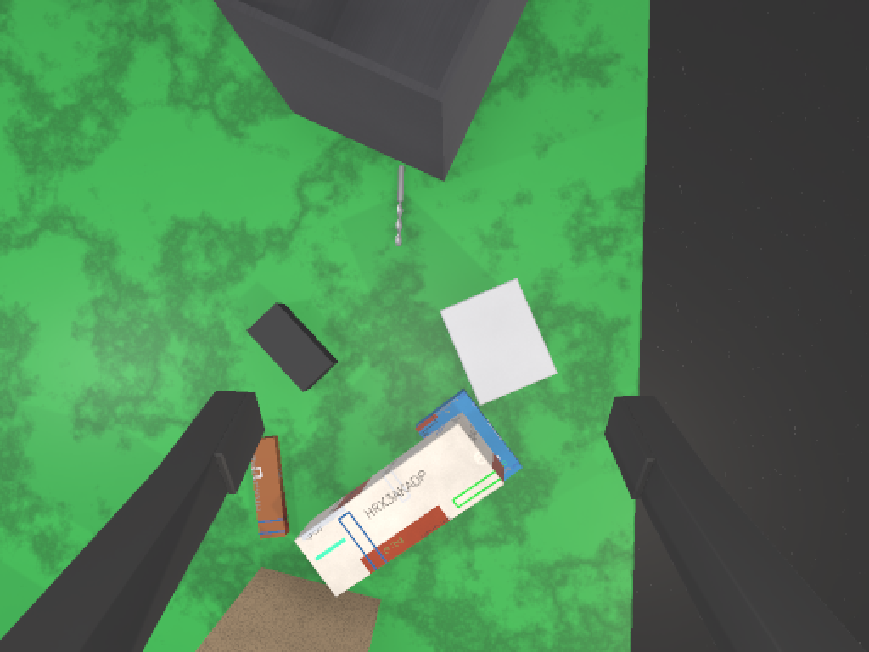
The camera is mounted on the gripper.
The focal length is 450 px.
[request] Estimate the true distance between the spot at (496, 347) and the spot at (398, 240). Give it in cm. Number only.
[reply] 11.8
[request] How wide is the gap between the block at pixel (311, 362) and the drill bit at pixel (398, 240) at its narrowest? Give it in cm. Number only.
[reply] 8.9
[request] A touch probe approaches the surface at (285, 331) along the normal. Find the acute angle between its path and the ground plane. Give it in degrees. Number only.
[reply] 89
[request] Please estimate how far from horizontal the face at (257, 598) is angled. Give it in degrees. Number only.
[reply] 90
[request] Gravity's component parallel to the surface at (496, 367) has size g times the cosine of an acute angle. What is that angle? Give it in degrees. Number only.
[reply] 90
